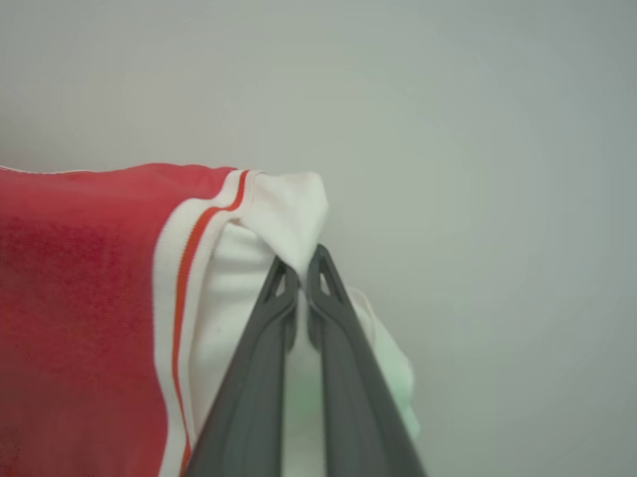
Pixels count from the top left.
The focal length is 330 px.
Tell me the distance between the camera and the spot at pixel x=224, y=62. The spot at pixel x=224, y=62 is at a depth of 20.6 cm.
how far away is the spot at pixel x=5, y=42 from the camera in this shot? The camera's distance to the spot at pixel x=5, y=42 comes out to 20.4 cm.
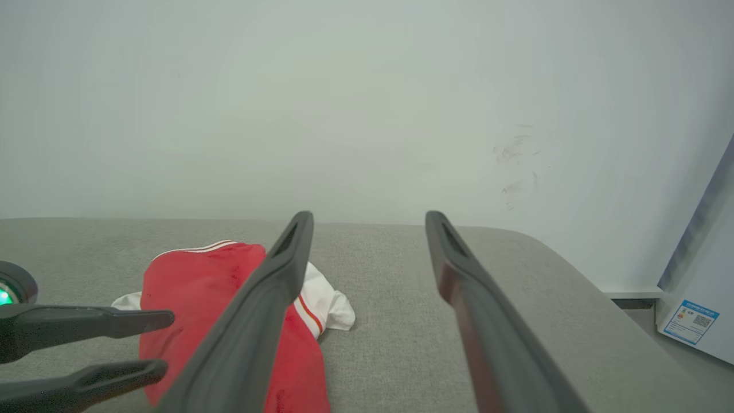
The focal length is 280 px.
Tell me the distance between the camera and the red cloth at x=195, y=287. The red cloth at x=195, y=287 is at a depth of 26.0 cm.
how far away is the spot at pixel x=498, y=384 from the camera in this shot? The camera's distance to the spot at pixel x=498, y=384 comes out to 5.5 cm.
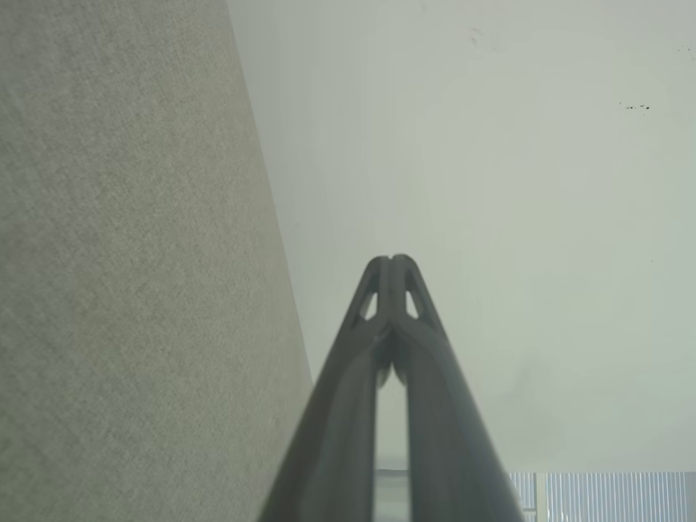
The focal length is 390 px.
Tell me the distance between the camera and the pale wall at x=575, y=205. The pale wall at x=575, y=205 is at a depth of 59.0 cm.
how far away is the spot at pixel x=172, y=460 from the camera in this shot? The camera's distance to the spot at pixel x=172, y=460 comes out to 24.5 cm.
